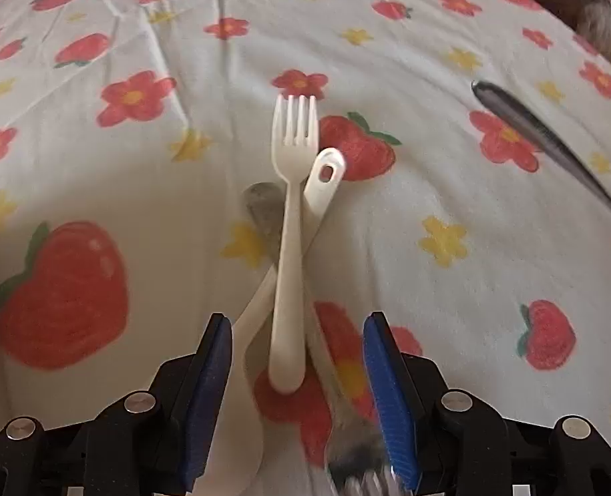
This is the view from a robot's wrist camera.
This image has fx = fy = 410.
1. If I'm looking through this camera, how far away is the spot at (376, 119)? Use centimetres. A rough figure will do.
The depth is 23 centimetres.
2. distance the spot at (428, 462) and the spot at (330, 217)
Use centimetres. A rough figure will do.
Around 14 centimetres, point to point.
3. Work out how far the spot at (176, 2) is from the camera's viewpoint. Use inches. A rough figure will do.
Looks like 12 inches.
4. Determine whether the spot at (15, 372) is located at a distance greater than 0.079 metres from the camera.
Yes
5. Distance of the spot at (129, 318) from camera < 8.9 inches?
Yes
